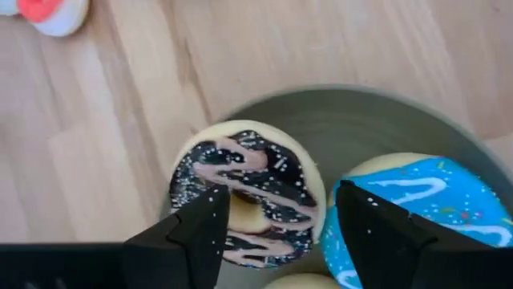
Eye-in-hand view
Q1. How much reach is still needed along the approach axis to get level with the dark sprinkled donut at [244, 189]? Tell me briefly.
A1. I'd say 0.7 cm.

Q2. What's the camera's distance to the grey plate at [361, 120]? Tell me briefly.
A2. Depth: 14.5 cm.

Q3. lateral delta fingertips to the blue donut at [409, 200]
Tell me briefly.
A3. 5.7 cm to the right.

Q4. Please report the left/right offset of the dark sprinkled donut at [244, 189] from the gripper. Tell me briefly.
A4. Probably 1.7 cm to the left.

